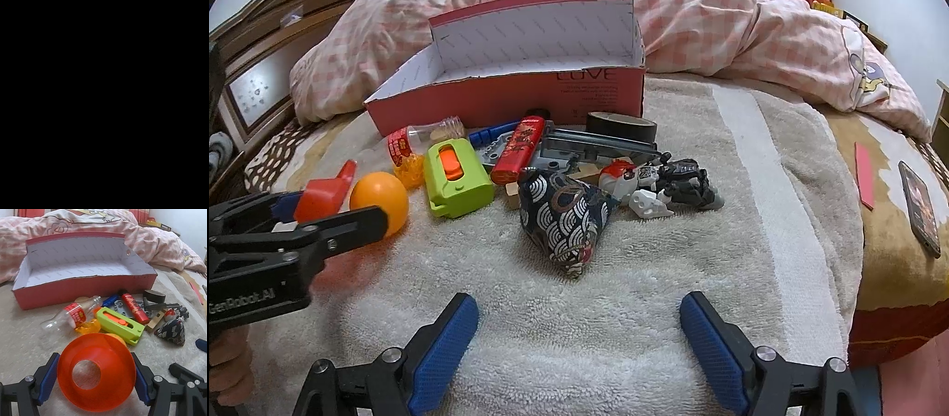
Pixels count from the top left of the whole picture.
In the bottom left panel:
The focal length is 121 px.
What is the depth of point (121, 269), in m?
0.304
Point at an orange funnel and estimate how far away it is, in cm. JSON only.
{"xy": [96, 374], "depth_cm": 12.9}
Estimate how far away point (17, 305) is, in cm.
20.7
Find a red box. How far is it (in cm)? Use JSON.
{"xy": [82, 284], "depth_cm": 19.3}
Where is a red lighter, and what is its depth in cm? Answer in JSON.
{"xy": [135, 307], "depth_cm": 18.6}
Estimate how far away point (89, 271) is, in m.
0.283
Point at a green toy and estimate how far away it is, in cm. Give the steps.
Position in the image: (120, 326)
Edges: (96, 314), (140, 337)
Apparent span = sqrt((140 - 96)^2 + (337 - 314)^2) = 50 px
Actual span ≈ 6.7 cm
Distance from the camera = focal length * actual span / apparent span = 121 * 6.7 / 50 = 16.2 cm
